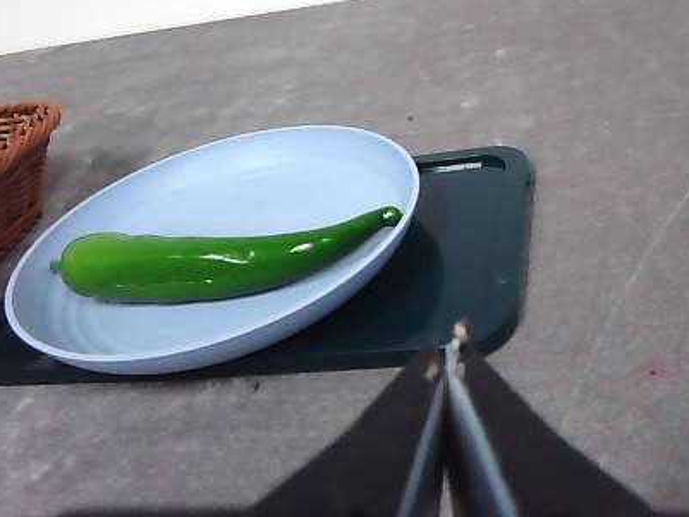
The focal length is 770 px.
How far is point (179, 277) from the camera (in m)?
0.354
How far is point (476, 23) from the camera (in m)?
0.637
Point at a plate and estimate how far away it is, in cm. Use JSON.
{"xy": [292, 179], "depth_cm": 44.7}
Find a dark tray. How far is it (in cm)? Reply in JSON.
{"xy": [457, 265], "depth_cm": 36.0}
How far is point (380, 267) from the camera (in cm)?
34.0
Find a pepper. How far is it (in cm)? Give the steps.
Location: (117, 267)
Edge pixels: (60, 275), (354, 248)
Apparent size = √((354 − 60)² + (275 − 248)²) = 295 px
Actual size ≈ 13.8 cm
Depth = focal length × actual size / apparent size = 770 × 13.8 / 295 = 36.0 cm
